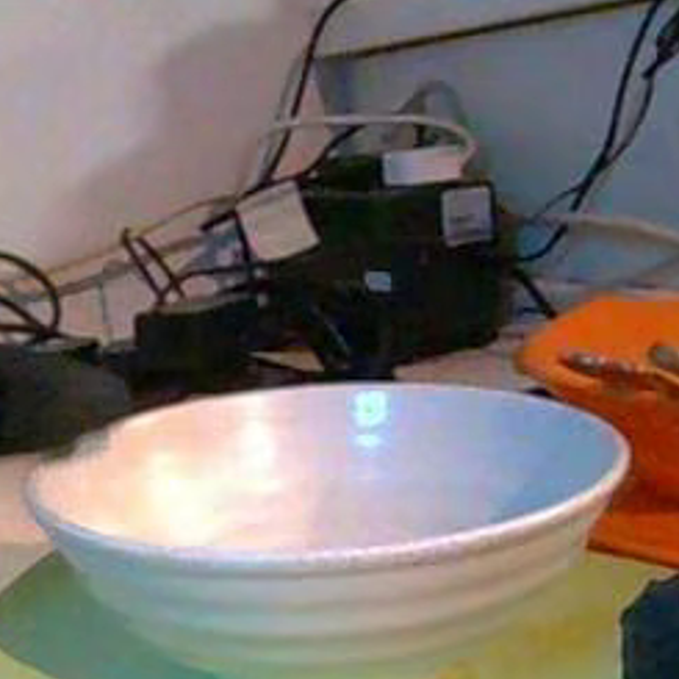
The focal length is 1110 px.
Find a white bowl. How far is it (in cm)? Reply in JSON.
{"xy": [223, 511], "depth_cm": 35.5}
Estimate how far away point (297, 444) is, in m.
0.362
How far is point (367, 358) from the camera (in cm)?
67.2
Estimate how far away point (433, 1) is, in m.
0.744
